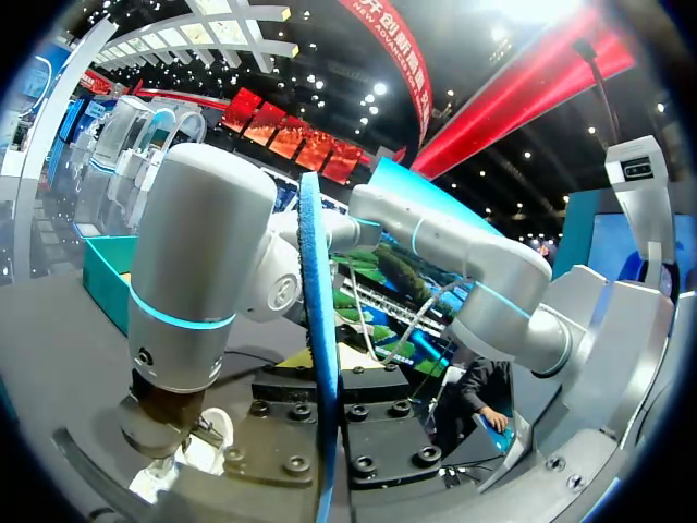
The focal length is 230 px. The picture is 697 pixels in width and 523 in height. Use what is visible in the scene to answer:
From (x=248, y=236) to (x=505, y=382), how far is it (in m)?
1.574

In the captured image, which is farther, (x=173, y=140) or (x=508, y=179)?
(x=508, y=179)

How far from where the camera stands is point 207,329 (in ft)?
0.440

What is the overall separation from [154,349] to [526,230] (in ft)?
27.437

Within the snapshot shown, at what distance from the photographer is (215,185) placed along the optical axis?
0.363 feet

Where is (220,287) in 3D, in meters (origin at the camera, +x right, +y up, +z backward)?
(-0.078, -0.017, -0.134)

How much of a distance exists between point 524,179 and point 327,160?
566.8 cm

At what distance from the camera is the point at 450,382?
1.327 m

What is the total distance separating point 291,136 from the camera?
6299 millimetres

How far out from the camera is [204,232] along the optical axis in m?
0.115

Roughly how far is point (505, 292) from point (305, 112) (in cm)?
756.4

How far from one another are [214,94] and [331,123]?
4.371 metres

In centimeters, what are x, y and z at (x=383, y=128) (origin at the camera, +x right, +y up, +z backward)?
(122.8, 376.8, -570.5)

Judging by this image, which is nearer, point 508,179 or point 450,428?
point 450,428

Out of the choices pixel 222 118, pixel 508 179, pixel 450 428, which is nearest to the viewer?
pixel 450 428

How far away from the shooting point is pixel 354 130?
6.264 m

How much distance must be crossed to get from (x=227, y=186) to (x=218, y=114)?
26.952 ft

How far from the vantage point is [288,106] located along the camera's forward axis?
5996 millimetres

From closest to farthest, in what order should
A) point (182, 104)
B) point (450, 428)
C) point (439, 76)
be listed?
point (450, 428) < point (439, 76) < point (182, 104)

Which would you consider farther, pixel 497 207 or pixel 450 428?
pixel 497 207

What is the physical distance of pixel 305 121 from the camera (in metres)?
6.263

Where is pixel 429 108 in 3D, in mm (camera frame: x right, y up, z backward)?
(1938, 3317, -3953)

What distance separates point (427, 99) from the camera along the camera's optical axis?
368.8 centimetres
